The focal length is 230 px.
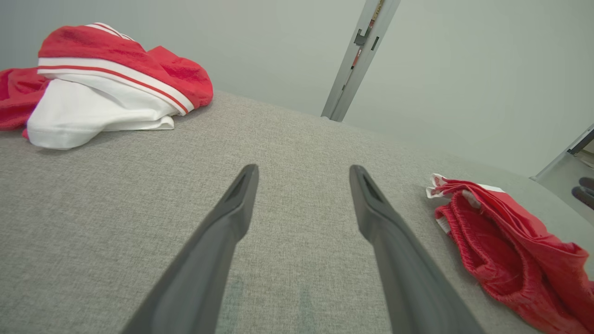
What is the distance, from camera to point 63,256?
13.2cm

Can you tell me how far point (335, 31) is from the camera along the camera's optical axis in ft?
1.889

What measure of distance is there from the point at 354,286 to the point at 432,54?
2.237 ft

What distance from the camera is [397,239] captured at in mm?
69

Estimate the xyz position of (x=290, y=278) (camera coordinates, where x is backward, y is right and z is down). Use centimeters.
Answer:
(-16.4, -0.5, 8.7)

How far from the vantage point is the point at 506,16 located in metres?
0.563

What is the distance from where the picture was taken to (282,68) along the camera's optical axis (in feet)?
2.057

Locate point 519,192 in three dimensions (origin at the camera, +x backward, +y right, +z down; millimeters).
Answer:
(-416, 426, 63)

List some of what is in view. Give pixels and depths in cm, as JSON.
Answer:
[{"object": "garment", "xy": [506, 250], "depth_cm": 20.0}]

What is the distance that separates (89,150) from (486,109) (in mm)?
985

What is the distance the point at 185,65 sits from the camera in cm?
29.4

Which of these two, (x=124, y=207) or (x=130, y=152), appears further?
(x=130, y=152)

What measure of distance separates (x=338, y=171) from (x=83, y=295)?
0.241 m

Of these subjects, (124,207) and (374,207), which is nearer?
(374,207)

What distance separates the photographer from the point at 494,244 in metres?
0.204

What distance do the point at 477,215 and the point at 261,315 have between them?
226 millimetres

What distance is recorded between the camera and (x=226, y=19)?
0.549 m

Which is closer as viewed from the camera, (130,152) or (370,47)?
(130,152)
